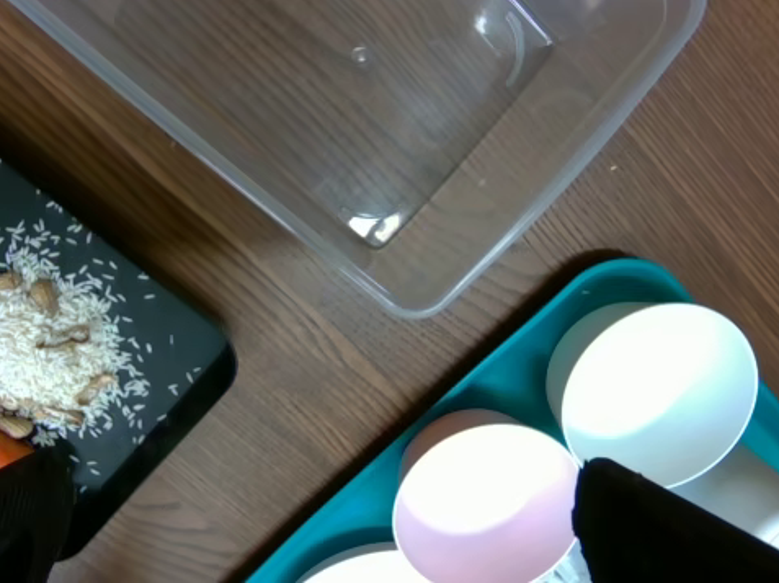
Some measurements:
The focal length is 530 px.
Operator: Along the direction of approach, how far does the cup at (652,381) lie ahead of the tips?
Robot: 21.4 cm more.
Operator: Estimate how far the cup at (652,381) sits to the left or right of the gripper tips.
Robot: 21.4 cm to the right or so.
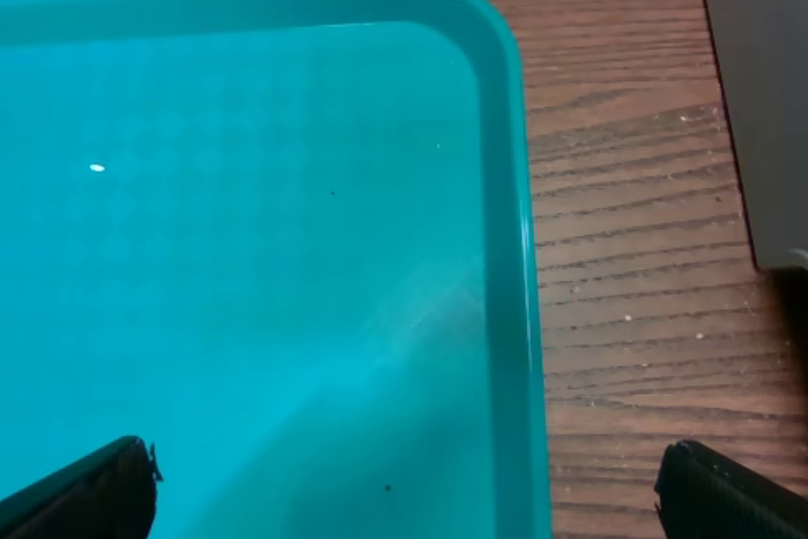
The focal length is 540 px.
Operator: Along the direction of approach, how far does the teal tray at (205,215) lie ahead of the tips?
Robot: 13.2 cm more.
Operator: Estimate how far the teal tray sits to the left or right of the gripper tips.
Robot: 8.1 cm to the left or so.
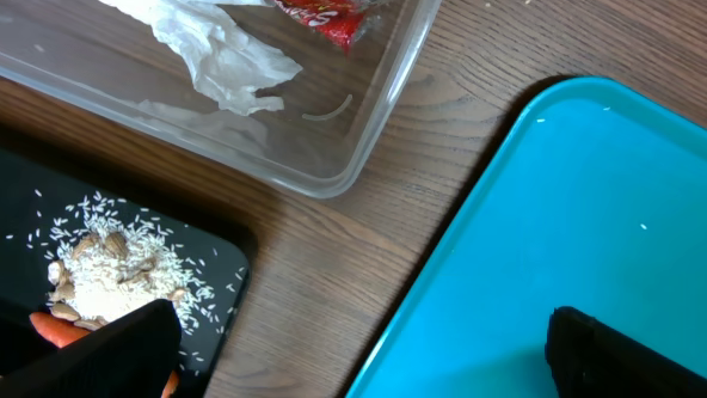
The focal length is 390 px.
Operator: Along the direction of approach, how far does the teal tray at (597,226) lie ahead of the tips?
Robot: 17.7 cm more.
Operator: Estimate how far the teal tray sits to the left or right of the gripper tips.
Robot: 17.6 cm to the right or so.
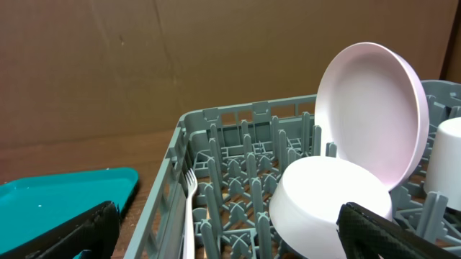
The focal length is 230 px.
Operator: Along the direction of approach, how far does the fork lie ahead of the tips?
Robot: 22.6 cm more.
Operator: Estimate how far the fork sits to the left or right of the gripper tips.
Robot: 5.9 cm to the left or so.
